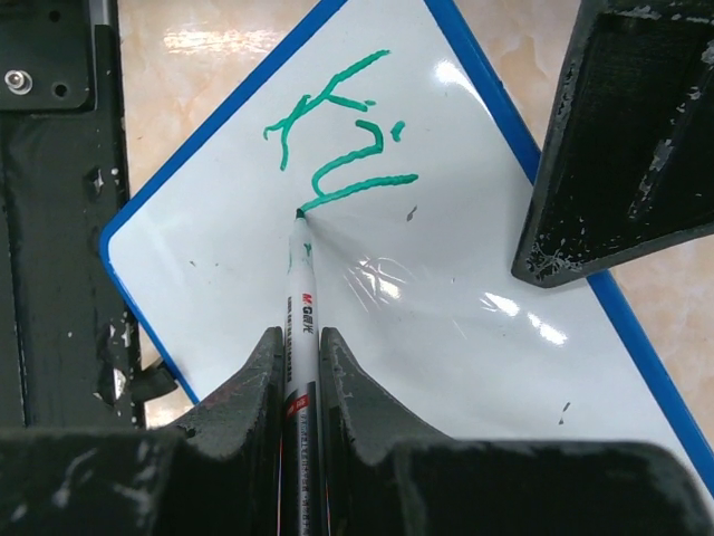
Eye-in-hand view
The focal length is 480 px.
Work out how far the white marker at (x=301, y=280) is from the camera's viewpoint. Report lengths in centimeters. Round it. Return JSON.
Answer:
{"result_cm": 15}
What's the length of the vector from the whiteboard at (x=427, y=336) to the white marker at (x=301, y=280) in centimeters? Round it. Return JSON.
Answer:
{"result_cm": 6}
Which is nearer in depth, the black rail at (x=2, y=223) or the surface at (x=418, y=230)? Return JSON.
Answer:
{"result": "surface at (x=418, y=230)"}
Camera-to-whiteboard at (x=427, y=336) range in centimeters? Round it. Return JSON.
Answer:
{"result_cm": 18}
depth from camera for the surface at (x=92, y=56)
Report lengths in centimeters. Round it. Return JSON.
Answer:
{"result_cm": 26}
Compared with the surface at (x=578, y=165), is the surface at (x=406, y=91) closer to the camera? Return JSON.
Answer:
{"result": false}
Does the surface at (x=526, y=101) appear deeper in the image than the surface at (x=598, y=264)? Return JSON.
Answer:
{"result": true}
